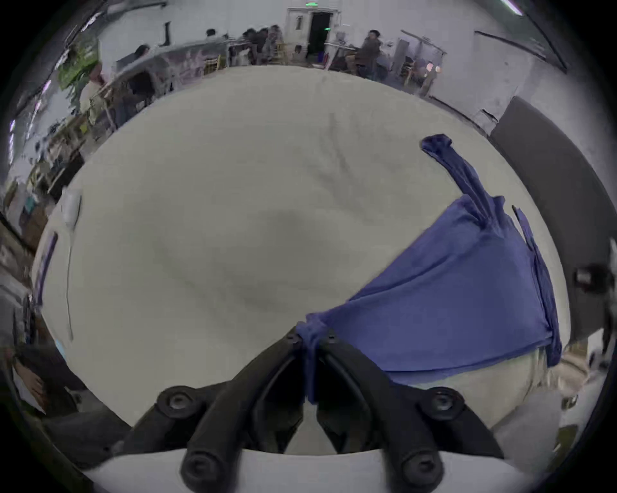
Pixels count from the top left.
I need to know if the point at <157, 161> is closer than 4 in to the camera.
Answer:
nope
